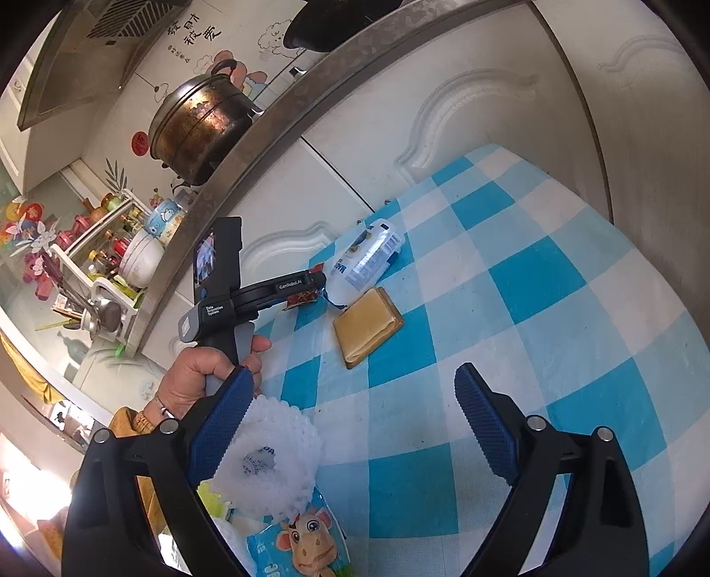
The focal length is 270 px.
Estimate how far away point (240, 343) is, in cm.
25.0
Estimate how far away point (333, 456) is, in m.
0.177
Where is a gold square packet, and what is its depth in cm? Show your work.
Location: (373, 319)
Edge pixels: (340, 346), (392, 302)
Apparent size = sqrt((392 - 340)^2 + (346 - 302)^2) = 68 px
Physical size: about 5.9 cm
Depth = focal length * physical size / apparent size = 270 * 5.9 / 68 = 23.4 cm
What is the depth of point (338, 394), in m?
0.216
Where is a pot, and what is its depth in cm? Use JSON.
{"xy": [198, 123], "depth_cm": 41.5}
